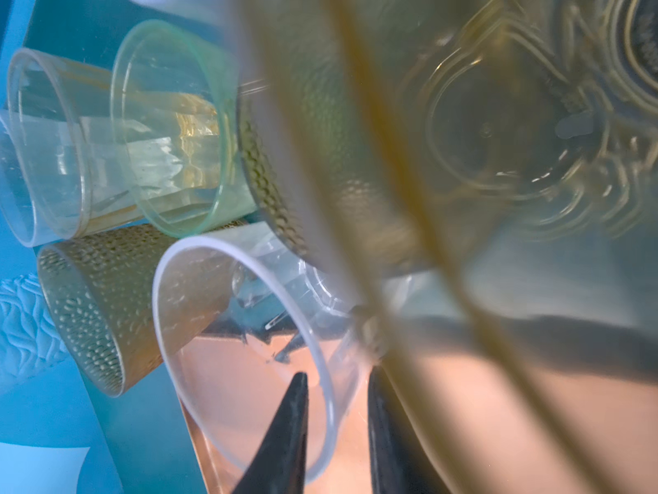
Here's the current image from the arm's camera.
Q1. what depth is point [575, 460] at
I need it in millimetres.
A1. 130 mm

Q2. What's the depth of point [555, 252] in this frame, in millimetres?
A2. 114 mm

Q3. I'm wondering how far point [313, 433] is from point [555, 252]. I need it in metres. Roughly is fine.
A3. 0.11 m

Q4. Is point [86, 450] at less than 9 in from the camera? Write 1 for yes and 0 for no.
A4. 0

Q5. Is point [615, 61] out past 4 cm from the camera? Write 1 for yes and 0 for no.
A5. 1

